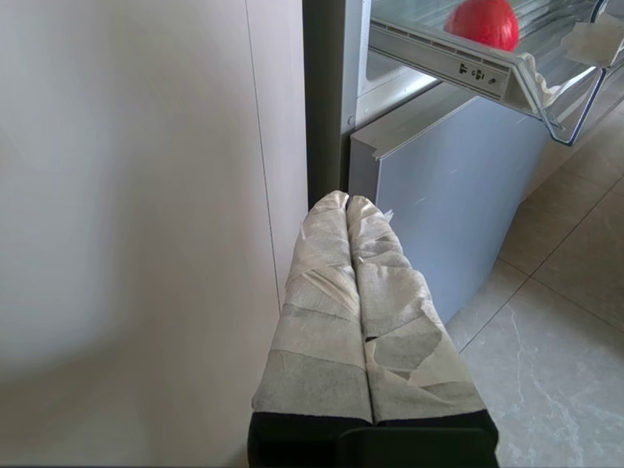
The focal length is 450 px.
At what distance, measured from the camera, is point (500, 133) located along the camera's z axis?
77.2cm

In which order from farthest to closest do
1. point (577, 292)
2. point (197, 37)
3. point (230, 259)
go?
point (577, 292) > point (230, 259) > point (197, 37)

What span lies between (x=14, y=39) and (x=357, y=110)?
37.1 cm

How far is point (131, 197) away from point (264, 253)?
0.763 feet

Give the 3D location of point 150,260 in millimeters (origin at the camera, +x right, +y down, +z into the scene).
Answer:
(-171, 27, 478)

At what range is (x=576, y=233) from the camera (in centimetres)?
153.2

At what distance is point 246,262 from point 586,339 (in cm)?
110.4

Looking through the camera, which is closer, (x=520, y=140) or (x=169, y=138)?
(x=169, y=138)

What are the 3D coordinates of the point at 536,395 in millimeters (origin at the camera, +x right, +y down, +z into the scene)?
(564, 406, 1156)

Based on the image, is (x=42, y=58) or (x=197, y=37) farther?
(x=197, y=37)

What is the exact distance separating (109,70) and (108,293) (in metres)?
0.227

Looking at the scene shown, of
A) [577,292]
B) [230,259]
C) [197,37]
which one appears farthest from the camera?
[577,292]

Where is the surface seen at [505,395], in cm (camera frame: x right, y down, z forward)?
(48.6, 40.7, 115.6)

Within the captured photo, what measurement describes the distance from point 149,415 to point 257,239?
29.6 centimetres

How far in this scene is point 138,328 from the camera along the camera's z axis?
52.0 cm

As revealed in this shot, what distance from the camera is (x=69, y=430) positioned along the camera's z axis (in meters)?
0.529

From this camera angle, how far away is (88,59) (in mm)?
327

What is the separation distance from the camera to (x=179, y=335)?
58.1 cm

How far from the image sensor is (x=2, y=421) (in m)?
0.452

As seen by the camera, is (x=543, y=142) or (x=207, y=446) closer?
(x=207, y=446)

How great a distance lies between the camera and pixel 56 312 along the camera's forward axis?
42.8 centimetres

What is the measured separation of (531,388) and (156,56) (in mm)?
1187

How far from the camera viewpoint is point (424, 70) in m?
0.523
